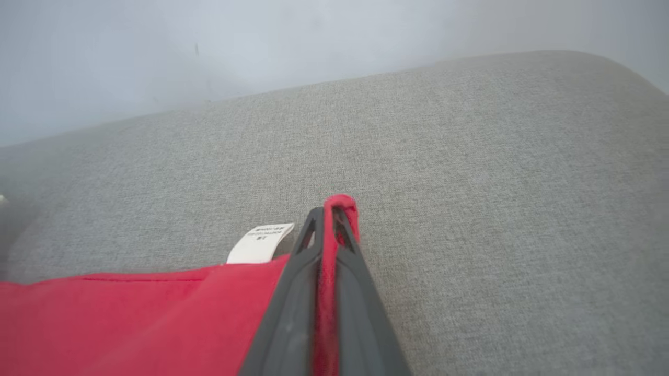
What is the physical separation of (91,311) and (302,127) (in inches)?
7.20

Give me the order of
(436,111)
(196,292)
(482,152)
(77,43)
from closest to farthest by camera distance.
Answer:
(196,292)
(482,152)
(436,111)
(77,43)

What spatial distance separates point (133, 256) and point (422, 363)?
17.6cm

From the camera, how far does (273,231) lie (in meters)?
0.143

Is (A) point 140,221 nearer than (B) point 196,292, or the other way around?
(B) point 196,292

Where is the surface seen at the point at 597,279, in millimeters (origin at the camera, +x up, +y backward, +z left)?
(-35, -119, -126)

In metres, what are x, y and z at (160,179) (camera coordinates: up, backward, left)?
(0.022, -0.201, 0.139)

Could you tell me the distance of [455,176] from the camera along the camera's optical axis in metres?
0.163

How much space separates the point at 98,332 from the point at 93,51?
45.0 cm

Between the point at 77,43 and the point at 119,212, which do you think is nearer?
the point at 119,212

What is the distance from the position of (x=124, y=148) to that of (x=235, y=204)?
0.163 m

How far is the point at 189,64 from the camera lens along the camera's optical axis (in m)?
0.390

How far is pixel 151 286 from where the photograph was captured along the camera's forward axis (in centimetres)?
14.2

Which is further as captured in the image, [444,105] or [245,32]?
[245,32]

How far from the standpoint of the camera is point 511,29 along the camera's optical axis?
14.36 inches

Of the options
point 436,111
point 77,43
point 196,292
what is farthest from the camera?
point 77,43

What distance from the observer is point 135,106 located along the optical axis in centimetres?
44.1

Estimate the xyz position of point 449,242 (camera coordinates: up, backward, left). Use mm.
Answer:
(-19, -138, -61)

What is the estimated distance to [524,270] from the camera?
125mm

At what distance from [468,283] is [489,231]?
34 millimetres

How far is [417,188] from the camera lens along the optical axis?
161 mm

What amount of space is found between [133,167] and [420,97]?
0.837 ft

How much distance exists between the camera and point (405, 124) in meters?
0.200
